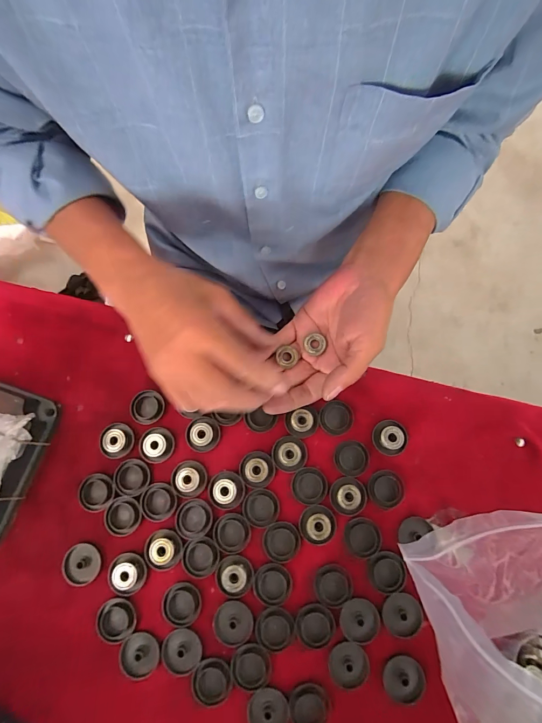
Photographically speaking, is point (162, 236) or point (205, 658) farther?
point (162, 236)

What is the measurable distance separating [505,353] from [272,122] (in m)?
1.11

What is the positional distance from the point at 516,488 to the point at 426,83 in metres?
0.33

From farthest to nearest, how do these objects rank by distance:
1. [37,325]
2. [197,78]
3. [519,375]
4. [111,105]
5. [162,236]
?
[519,375] → [162,236] → [37,325] → [111,105] → [197,78]

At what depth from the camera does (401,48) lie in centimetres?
19.6

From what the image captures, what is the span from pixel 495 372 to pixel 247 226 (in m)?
1.04

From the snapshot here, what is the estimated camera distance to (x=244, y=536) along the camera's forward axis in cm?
30.8

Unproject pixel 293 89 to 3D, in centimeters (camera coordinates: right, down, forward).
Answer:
(1.4, -17.0, 21.4)

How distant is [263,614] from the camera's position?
295 millimetres

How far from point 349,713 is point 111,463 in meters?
0.29

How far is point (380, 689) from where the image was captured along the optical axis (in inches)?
11.15

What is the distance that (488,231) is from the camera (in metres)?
1.16

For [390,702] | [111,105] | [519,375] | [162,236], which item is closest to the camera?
[111,105]

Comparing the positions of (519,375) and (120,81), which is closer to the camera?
(120,81)

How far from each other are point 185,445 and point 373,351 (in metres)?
0.20

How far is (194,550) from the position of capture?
1.010ft

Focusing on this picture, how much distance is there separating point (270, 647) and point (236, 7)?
432 millimetres

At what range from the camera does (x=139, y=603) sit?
0.991ft

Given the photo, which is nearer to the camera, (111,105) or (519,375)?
(111,105)

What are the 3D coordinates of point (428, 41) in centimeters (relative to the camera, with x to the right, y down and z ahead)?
(8.8, -18.0, 19.3)

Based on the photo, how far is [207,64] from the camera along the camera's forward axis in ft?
0.67

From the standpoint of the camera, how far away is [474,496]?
0.31 metres

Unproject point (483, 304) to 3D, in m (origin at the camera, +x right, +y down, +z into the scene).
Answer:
(0.685, -0.183, 1.107)
